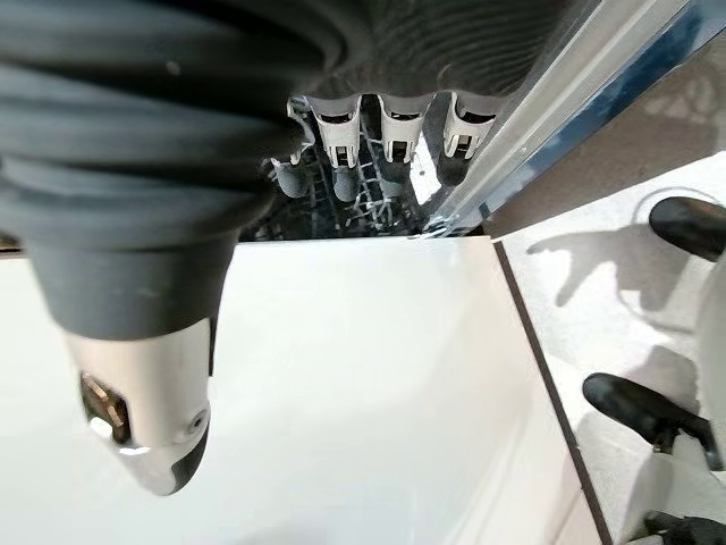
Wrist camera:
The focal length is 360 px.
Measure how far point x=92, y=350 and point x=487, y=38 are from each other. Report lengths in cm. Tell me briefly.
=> Estimated: 9.2 cm.
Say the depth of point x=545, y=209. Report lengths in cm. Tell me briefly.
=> 65.3 cm from the camera.
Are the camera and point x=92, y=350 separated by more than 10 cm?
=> no
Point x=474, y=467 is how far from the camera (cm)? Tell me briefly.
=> Point x=474, y=467 sits about 40.6 cm away.
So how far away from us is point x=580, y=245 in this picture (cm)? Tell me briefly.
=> Point x=580, y=245 sits about 61.4 cm away.
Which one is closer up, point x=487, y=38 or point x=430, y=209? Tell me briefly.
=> Closer: point x=487, y=38
